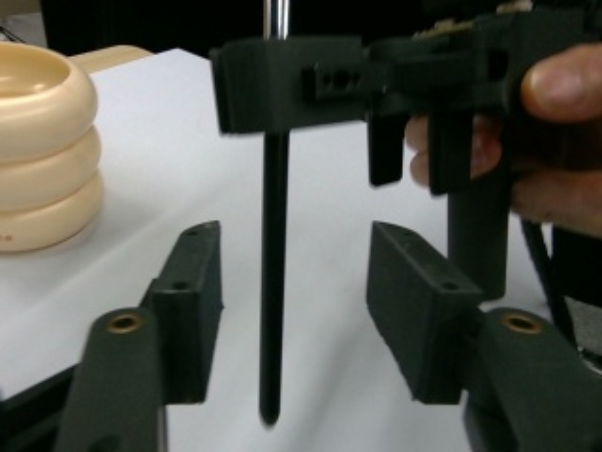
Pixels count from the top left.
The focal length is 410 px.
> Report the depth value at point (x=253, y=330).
Its depth is about 24.3cm.
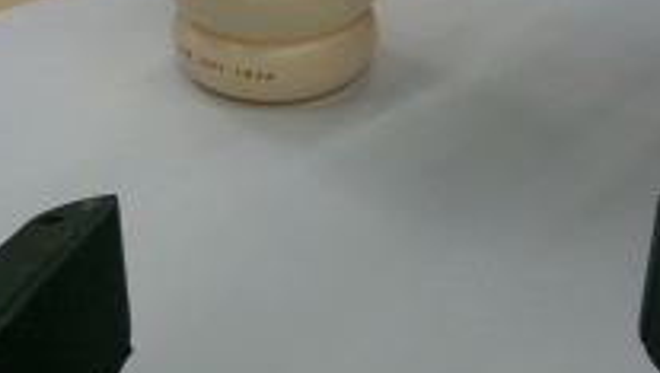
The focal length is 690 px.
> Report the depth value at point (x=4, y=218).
Its depth is about 26.6cm.
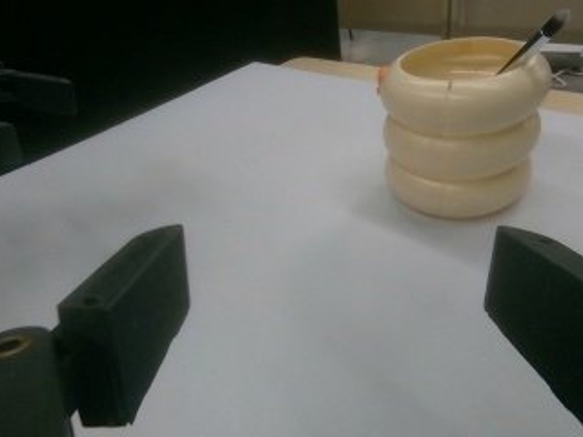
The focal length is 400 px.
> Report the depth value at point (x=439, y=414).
Its depth is about 18.3cm.
